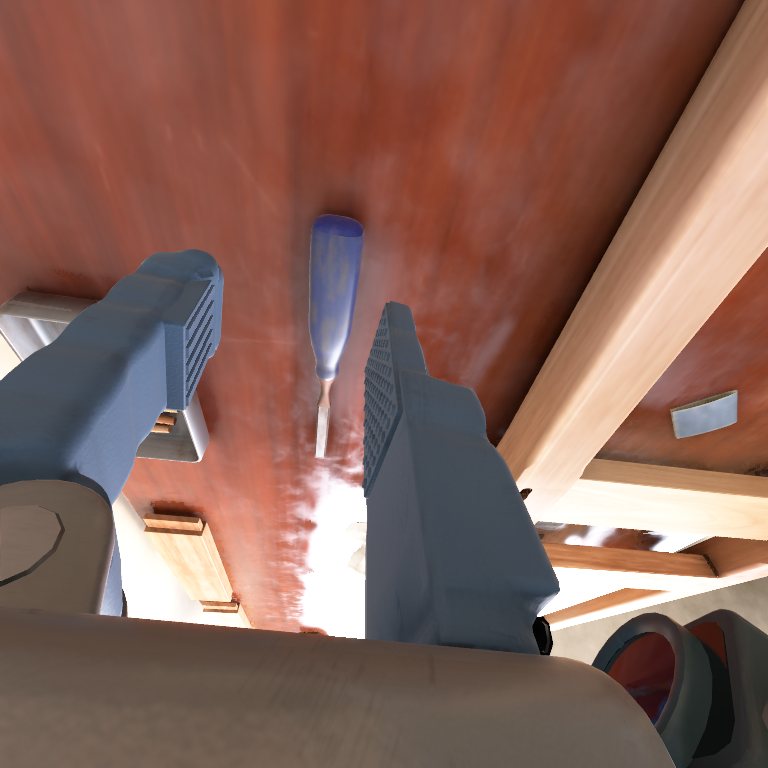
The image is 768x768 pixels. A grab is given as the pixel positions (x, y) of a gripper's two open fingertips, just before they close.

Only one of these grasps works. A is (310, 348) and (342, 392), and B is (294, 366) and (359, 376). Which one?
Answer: B

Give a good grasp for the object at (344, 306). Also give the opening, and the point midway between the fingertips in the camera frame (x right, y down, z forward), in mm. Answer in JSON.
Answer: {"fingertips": [[303, 364], [351, 370]], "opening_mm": 40, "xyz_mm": [-48, -14, 307]}

